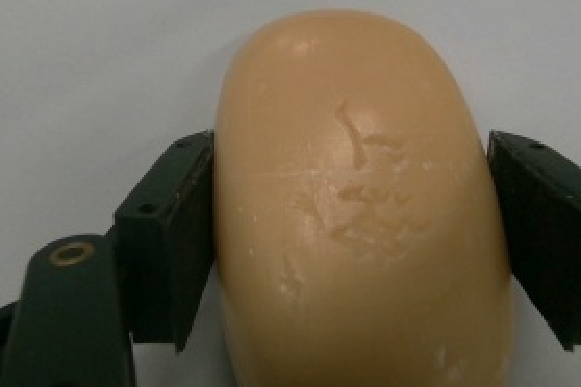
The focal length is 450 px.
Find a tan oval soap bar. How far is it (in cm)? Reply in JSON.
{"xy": [363, 259], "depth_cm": 7.1}
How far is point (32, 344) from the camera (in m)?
0.050
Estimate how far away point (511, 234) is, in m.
0.086
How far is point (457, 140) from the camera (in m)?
0.084
